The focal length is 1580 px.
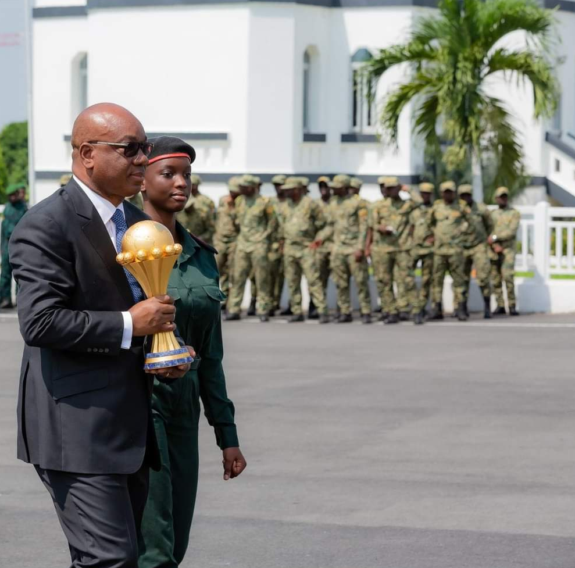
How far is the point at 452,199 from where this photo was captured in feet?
70.9

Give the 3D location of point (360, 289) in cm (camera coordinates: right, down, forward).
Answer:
(100, 7, 2158)

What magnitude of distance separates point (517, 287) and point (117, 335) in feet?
60.2

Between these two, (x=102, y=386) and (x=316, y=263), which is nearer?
(x=102, y=386)

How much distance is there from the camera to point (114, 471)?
494cm

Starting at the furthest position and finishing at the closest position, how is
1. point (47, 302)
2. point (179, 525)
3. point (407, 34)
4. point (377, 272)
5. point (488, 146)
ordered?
point (407, 34), point (488, 146), point (377, 272), point (179, 525), point (47, 302)

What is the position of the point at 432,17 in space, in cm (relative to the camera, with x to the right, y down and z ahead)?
(242, -446, 2638)

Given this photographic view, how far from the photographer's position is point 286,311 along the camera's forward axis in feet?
76.0

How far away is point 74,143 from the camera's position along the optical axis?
16.4 ft

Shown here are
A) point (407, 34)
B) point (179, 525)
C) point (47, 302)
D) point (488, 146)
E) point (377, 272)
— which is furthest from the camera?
point (407, 34)

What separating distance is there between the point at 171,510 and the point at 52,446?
0.90 m

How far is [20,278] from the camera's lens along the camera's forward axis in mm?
4919

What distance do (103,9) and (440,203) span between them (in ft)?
44.8

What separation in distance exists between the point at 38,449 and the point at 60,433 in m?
0.11

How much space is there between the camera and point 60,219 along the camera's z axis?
4.93 metres

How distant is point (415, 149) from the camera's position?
32.6 m

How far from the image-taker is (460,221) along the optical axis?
847 inches

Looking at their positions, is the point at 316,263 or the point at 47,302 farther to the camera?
the point at 316,263

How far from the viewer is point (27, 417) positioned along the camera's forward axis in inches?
197

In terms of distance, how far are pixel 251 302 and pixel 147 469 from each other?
1772 centimetres

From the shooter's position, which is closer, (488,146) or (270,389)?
(270,389)

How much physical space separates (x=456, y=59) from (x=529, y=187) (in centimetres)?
968

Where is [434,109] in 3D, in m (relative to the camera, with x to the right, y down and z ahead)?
(2.35, -2.78, 25.18)
